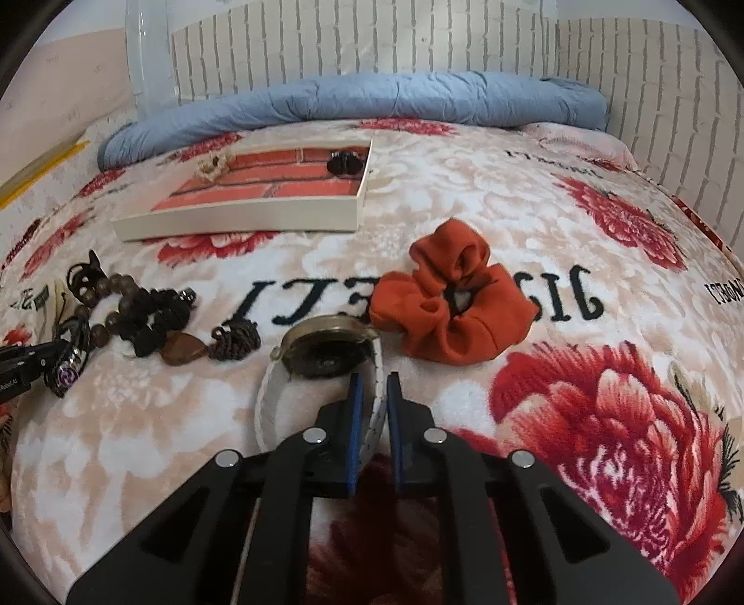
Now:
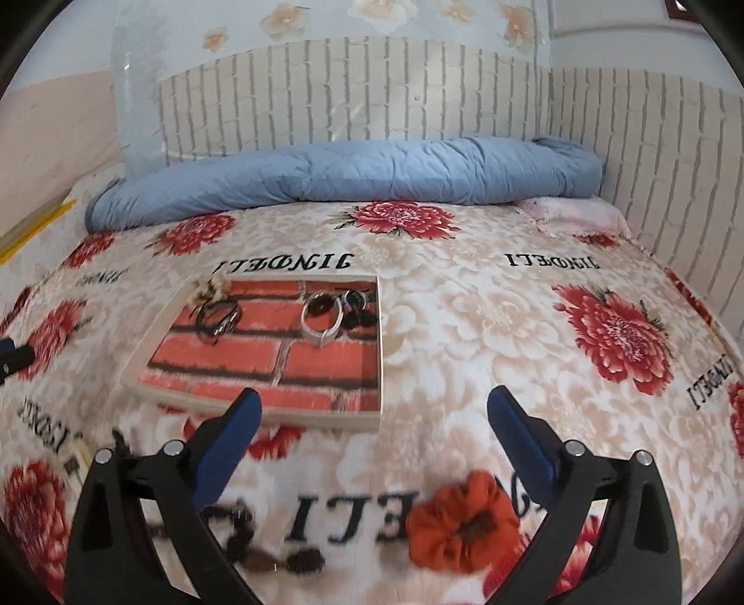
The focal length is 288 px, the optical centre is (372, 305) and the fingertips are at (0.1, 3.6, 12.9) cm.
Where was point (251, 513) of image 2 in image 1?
[197, 299]
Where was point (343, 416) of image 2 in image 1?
[317, 201]
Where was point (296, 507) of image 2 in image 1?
[247, 291]
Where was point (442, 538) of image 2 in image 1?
[420, 294]
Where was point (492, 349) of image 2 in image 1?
[484, 189]
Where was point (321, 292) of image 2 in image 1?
[317, 158]
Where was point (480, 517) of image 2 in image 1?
[474, 278]
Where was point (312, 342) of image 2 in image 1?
[301, 182]
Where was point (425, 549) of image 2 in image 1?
[393, 302]
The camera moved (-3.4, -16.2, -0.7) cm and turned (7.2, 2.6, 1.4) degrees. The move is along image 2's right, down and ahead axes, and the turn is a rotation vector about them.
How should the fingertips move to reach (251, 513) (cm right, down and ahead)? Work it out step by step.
Same point in image 1: (197, 299)
Lens distortion: too large to triangulate
Depth by eye ≈ 18.9 cm
Right of the camera ≈ -10.8 cm
Down from the camera ≈ 18.5 cm
From the fingertips = (right, down, depth) - fingertips = (-10.8, 18.5, 18.9) - (0.1, 3.6, 12.9) = (-10.9, 14.9, 6.0) cm
Would the fingertips close on that exact spot? no
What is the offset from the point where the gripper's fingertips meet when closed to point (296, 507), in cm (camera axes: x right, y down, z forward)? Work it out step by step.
Same point in image 1: (247, 291)
Lens distortion: too large to triangulate
Depth by eye ≈ 20.1 cm
Right of the camera ≈ -6.8 cm
Down from the camera ≈ 17.9 cm
From the fingertips = (right, down, depth) - fingertips = (-6.8, 17.9, 20.1) - (0.1, 3.6, 12.9) = (-6.9, 14.3, 7.2) cm
Would the fingertips close on that exact spot? no
